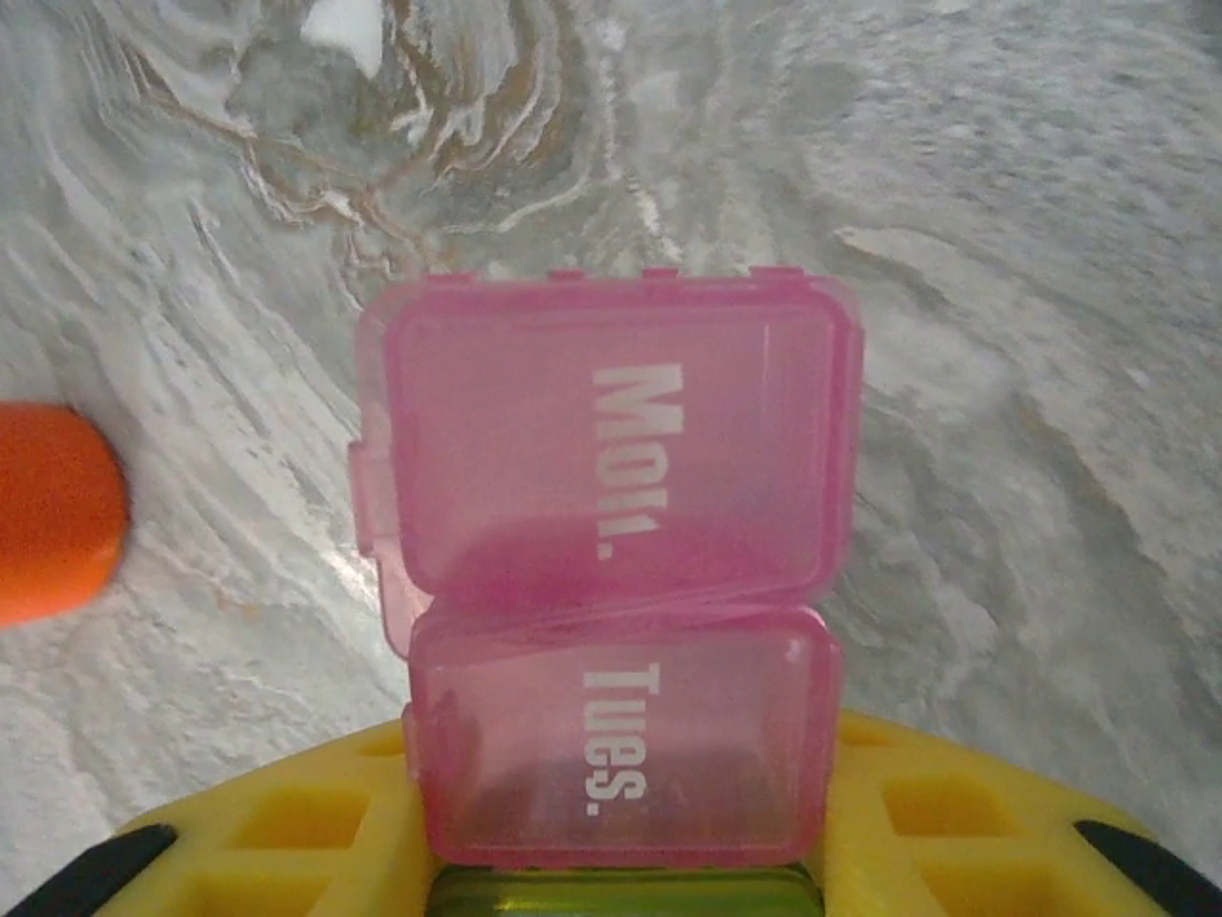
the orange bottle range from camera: 6.4 in.
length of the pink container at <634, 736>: 1.5 in.
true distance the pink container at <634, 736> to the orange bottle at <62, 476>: 6.2 in.
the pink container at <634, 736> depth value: 2.6 in.
